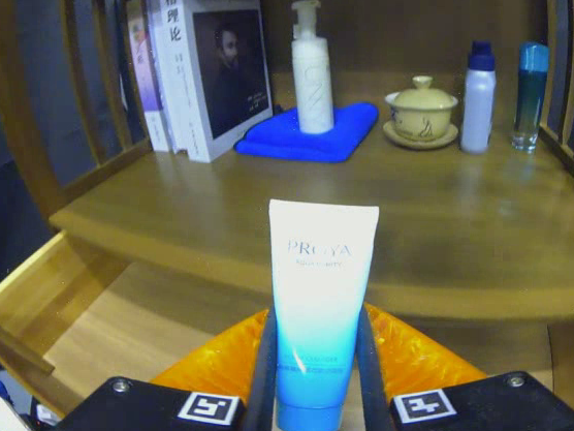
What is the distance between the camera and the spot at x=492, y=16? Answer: 0.289 m
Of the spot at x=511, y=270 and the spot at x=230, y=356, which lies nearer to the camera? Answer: the spot at x=230, y=356
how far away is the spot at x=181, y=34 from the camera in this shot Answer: 0.291 m
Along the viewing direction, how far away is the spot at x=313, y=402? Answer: 0.133 m
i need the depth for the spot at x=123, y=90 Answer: 0.372 m
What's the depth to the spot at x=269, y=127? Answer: 0.392 m
